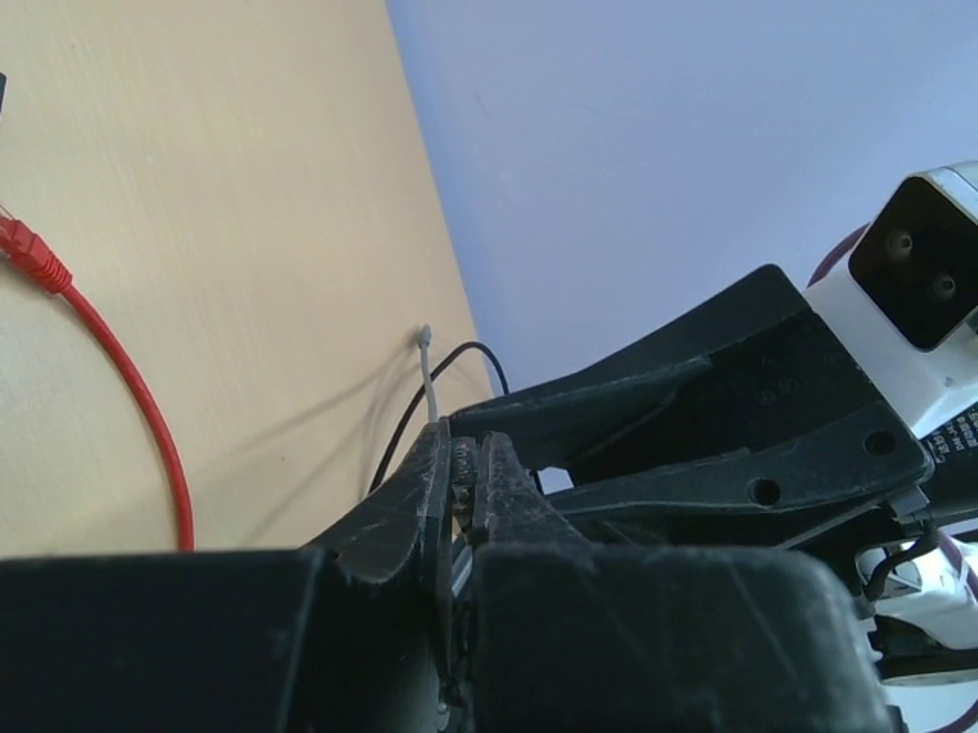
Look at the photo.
[INFO] TCP approach distance the red plug at (28, 252) (centimeters): 10
[INFO] the red plug at (28, 252) side relative to gripper (left/right): left
